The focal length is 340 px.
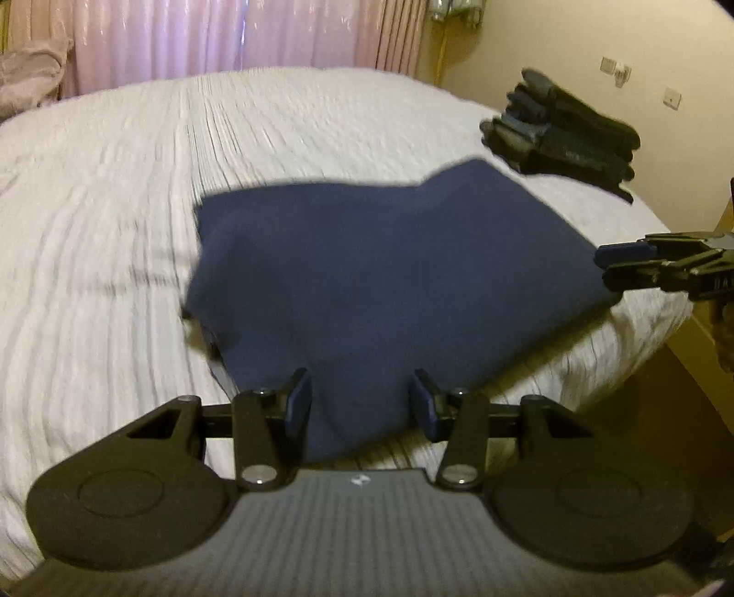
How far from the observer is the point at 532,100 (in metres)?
0.521

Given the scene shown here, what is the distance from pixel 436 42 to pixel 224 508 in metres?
2.654

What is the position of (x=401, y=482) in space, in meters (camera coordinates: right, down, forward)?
(0.007, 0.037, 0.063)

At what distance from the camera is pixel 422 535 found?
0.048 metres

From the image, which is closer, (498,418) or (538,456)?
(538,456)

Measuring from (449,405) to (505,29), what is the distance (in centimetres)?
232.3

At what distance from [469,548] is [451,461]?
25 millimetres

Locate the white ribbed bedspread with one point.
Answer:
(115, 239)

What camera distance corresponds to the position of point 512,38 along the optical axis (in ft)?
4.780

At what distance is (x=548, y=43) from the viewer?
129.8cm

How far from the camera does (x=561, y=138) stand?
0.527 metres

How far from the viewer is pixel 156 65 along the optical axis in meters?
1.188

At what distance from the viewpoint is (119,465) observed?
0.179 feet

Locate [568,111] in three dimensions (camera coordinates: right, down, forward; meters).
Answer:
(0.388, -0.362, 0.494)

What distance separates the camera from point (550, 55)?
1.330 m

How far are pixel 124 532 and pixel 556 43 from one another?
2214 mm

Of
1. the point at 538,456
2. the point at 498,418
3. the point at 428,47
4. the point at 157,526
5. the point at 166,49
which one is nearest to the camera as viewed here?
the point at 157,526

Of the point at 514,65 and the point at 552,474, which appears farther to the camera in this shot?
the point at 514,65
